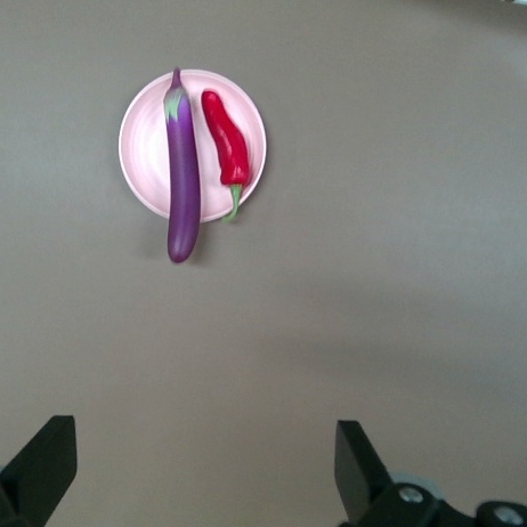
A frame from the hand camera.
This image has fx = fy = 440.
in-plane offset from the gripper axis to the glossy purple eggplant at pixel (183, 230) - Left: 2.1 in, up: 3.4 in.
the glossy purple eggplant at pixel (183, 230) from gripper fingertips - 16.4 in.
